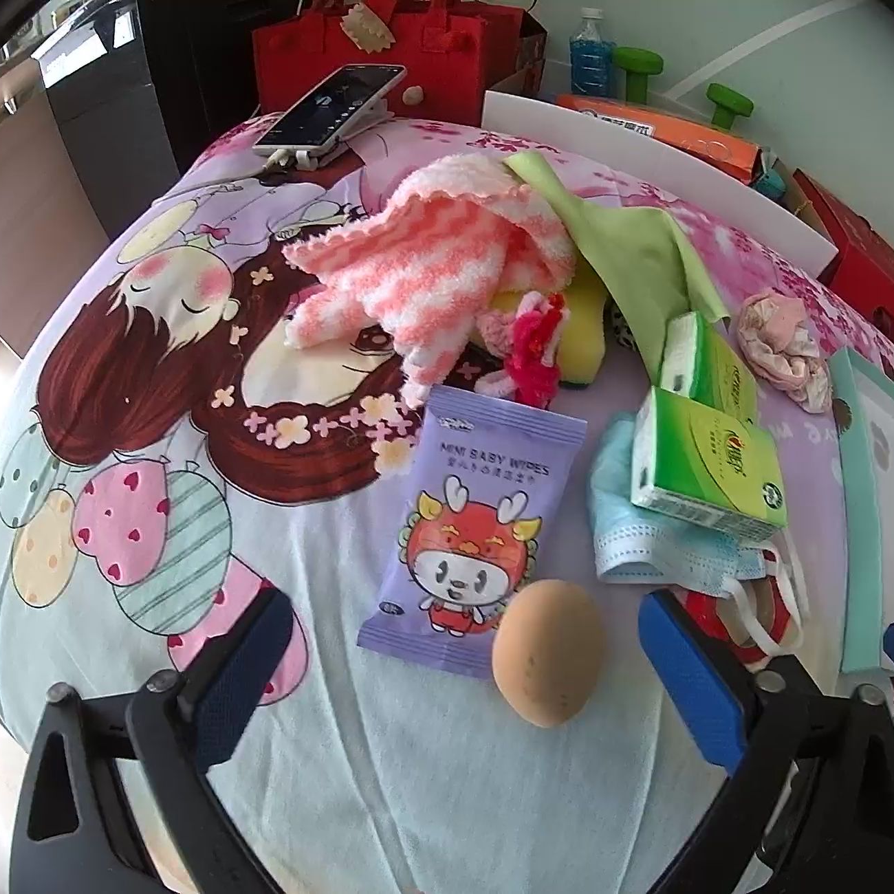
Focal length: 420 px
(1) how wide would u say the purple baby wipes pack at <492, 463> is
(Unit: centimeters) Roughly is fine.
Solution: 5cm.
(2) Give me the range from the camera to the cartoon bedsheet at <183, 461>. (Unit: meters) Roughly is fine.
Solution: 0.16m.
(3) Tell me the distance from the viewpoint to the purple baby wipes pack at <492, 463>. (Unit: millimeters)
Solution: 154mm.
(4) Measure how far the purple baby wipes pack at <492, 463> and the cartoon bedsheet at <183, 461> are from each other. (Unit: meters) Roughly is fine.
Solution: 0.14m.
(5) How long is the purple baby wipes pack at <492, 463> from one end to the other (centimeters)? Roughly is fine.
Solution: 10cm.
